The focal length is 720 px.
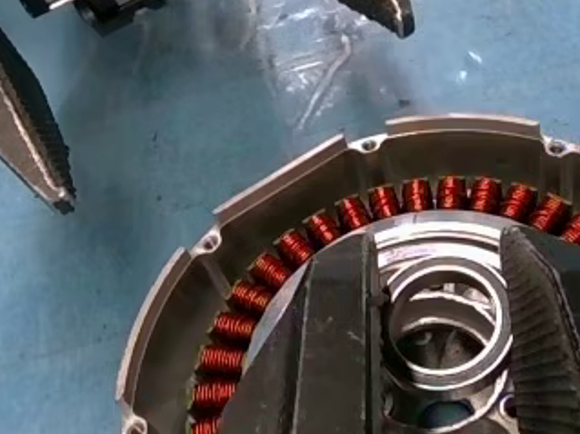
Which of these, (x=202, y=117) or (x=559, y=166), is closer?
(x=559, y=166)

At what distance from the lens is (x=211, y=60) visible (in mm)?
211

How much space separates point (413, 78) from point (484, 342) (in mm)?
100

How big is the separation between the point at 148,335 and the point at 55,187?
30 millimetres

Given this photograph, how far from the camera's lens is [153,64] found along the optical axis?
216 millimetres

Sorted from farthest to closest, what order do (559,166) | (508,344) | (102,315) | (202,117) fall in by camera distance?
(202,117) → (102,315) → (559,166) → (508,344)

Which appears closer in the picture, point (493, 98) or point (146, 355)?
point (146, 355)

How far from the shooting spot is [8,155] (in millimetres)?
130

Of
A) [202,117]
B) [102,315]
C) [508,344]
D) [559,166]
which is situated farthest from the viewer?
[202,117]

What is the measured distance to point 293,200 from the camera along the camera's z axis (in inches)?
4.97

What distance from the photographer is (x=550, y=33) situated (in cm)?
18.2

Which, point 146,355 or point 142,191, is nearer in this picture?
point 146,355

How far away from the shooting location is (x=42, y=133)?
13.6cm

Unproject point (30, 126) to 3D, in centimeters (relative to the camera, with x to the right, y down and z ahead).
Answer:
(-4.7, -1.7, 13.4)

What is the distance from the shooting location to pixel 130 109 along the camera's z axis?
0.206 m

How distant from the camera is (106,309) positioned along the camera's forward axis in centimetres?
16.4

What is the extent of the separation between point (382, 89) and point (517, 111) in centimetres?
3.6

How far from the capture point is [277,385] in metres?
0.069

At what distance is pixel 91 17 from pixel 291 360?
5.40 inches

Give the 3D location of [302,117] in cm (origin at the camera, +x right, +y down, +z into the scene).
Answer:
(0.4, -2.6, 18.6)

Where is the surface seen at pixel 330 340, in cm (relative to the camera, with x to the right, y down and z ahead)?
(0.4, 1.2, 7.2)

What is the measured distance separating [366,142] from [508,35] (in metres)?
0.081
